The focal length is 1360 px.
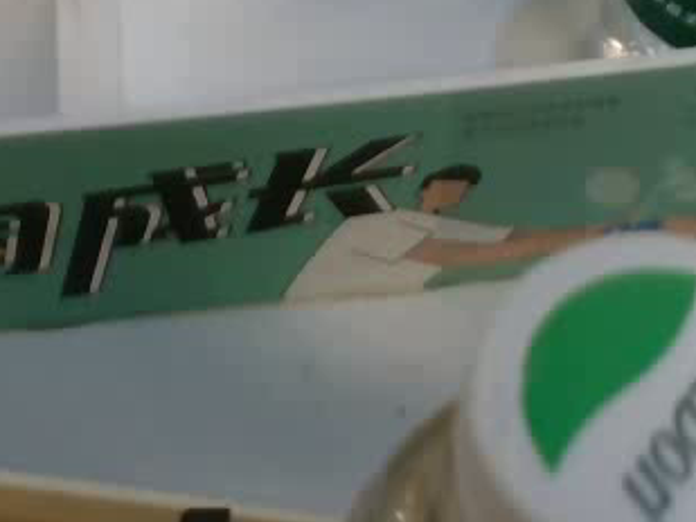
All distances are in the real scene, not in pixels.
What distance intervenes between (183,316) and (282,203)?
0.05 meters

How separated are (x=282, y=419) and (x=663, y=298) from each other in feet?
0.69

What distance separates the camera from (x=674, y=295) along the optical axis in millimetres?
115

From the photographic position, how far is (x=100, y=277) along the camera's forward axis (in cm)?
31.2

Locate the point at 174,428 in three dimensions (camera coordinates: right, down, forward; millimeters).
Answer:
(-41, 39, 316)

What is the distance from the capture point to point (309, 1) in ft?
1.23

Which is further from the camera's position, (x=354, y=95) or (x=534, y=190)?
(x=534, y=190)

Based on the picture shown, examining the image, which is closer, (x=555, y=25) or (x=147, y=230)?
(x=147, y=230)

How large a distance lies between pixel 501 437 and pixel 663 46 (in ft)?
0.76

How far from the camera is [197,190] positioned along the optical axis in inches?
11.22

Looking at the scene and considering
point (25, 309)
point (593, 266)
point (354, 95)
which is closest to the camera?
point (593, 266)

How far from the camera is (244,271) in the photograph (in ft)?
1.04

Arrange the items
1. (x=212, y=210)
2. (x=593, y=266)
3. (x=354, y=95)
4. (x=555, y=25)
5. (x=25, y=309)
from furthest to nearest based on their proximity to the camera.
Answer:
(x=555, y=25) > (x=25, y=309) > (x=212, y=210) > (x=354, y=95) > (x=593, y=266)

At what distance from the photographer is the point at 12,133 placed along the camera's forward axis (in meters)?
0.26

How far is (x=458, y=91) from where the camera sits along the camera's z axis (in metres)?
0.27

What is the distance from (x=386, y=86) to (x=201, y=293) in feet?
0.27

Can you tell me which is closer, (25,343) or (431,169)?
(431,169)

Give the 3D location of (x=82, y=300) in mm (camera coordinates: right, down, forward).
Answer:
(-63, 9, 320)

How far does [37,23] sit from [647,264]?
205mm

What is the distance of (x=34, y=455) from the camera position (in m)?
0.31

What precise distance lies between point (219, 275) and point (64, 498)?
2.86 inches

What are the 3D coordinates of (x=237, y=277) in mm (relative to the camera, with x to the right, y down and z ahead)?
(-26, 4, 319)

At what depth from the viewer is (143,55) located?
0.37 metres
